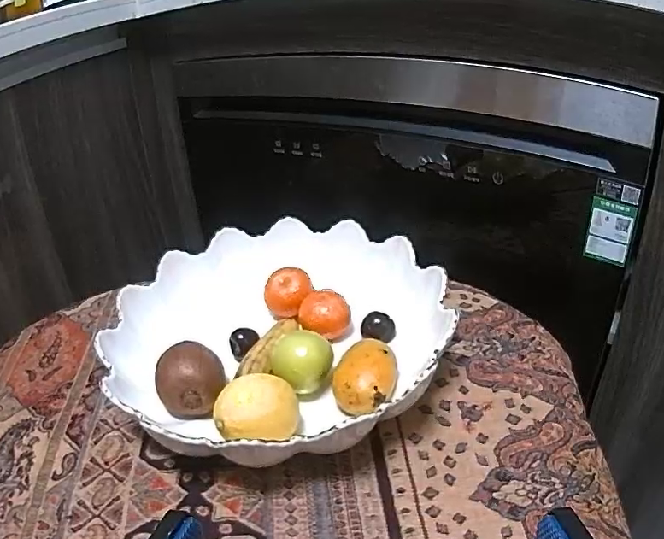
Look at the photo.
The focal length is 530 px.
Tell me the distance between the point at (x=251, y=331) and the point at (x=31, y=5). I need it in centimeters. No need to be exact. 62 cm.
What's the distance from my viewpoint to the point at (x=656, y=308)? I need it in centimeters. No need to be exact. 47 cm.
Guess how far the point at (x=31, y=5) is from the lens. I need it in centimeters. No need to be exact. 62 cm.
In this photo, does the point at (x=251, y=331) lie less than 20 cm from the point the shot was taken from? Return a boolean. False
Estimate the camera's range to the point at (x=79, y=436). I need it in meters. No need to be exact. 0.39 m.
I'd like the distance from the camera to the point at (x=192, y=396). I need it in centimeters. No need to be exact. 37 cm.
